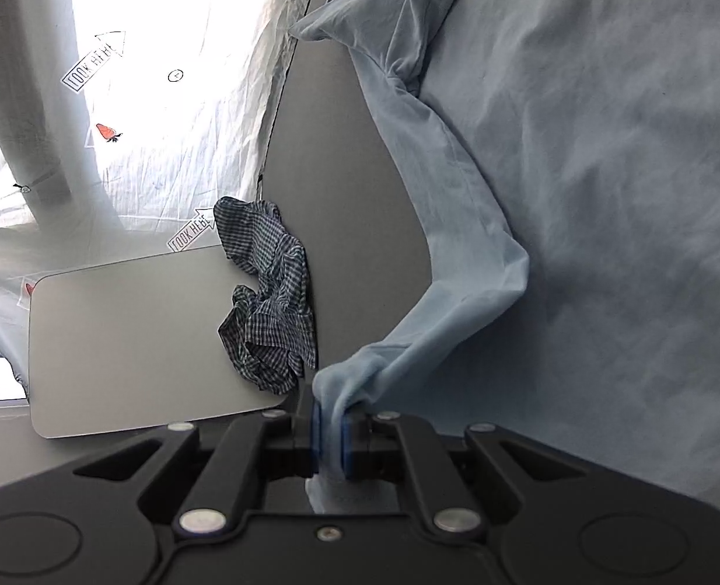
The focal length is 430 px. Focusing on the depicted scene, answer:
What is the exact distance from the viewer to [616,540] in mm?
48

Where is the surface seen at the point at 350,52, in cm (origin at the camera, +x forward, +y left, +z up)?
(44.6, 0.8, 27.5)

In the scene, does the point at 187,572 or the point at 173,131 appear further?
the point at 173,131

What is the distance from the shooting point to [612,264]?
0.191 metres

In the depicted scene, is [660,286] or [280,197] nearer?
[660,286]

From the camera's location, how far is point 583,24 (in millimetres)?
176

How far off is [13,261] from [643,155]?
116.4 cm

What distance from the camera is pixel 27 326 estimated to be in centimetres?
78.7

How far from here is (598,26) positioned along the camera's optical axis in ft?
0.551

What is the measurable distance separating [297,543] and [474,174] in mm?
259

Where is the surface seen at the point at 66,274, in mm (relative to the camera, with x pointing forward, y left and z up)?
(845, 682, 40)

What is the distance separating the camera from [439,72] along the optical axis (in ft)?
0.974

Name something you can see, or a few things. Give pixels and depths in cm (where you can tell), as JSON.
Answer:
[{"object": "folded sleeve", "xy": [399, 0], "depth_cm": 31.0}, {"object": "crumpled blue checked garment", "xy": [269, 292]}, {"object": "pale grey board", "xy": [131, 344], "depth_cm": 81.2}]

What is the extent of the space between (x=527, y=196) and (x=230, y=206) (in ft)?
2.457

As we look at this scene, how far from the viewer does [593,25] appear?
170 mm

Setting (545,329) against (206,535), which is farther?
(545,329)

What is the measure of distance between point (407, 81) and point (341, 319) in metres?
0.319

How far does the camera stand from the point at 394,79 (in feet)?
1.048
